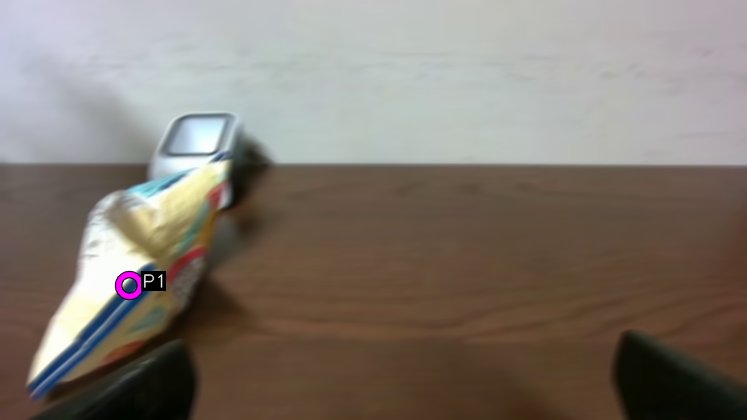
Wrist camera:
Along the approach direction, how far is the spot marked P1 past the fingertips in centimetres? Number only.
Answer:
15.7
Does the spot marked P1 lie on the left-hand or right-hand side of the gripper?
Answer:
left
